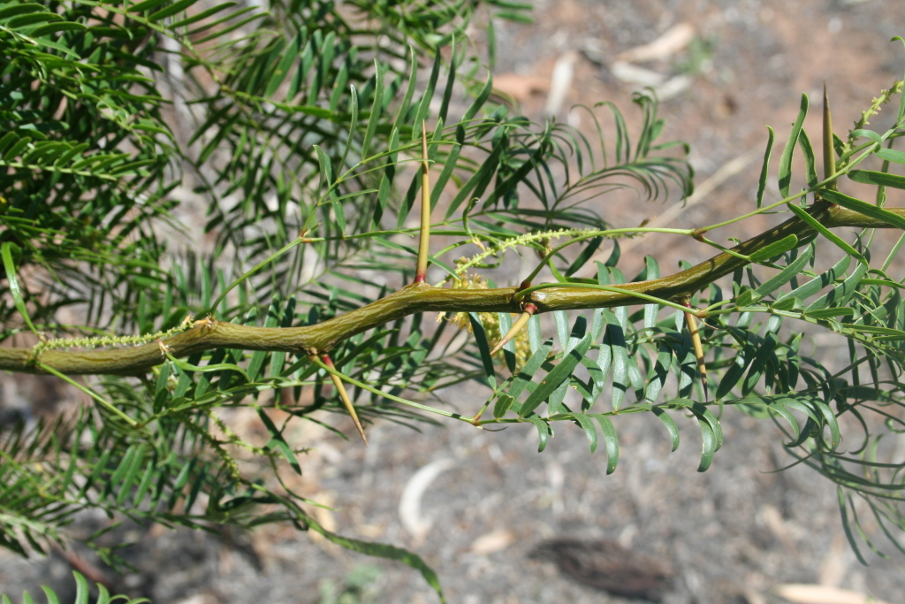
1. How long do you think the green leaflet at x=791, y=149 is?
About 3.2 centimetres
2. the green leaflet at x=791, y=149 how wide
About 0.3 centimetres
